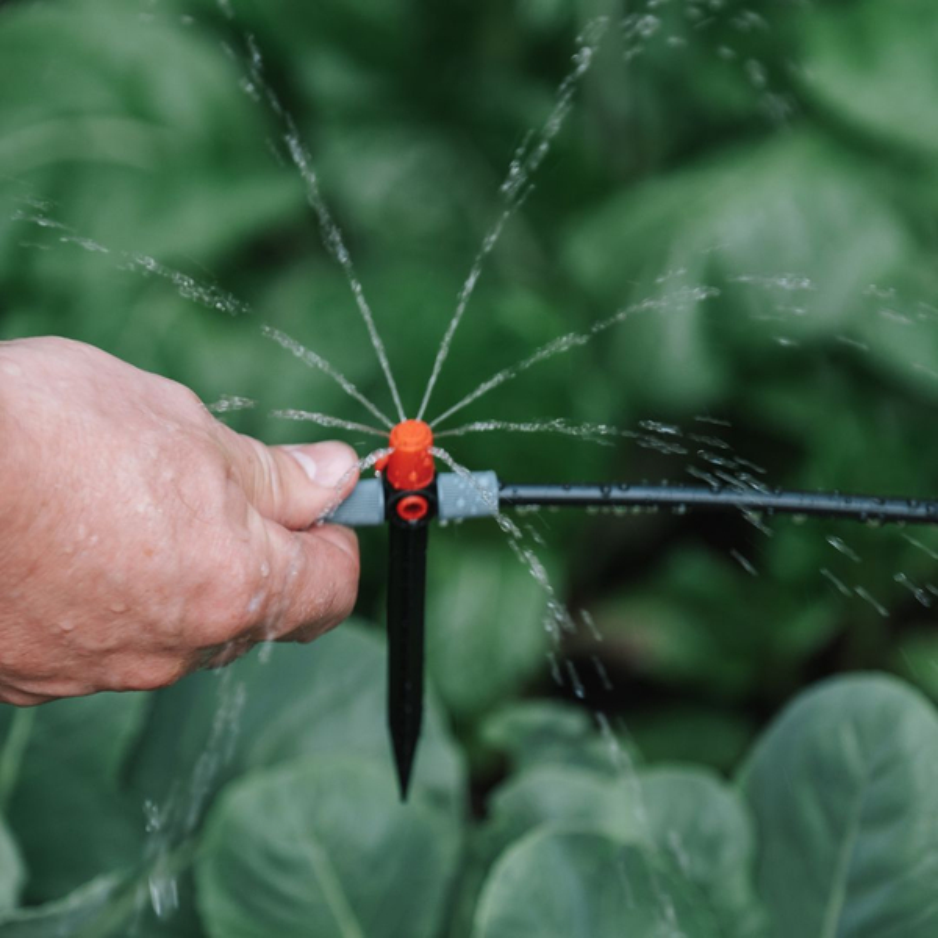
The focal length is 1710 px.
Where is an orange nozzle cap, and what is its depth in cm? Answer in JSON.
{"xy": [410, 455], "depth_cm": 45.6}
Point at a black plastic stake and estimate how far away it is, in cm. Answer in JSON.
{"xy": [407, 640], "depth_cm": 48.5}
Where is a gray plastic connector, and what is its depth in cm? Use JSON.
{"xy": [447, 499], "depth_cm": 46.6}
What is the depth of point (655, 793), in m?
0.638
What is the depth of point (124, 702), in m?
0.659
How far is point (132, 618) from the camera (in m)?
0.437
